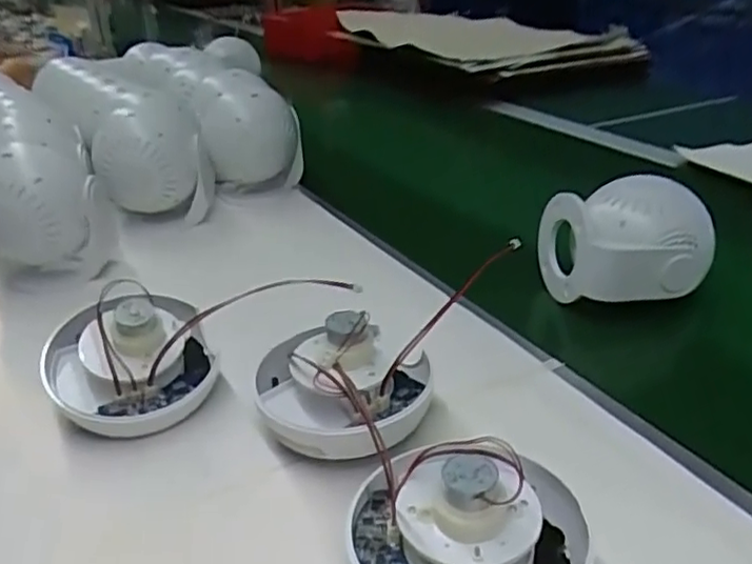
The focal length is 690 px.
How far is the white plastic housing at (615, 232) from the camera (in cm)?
54.1
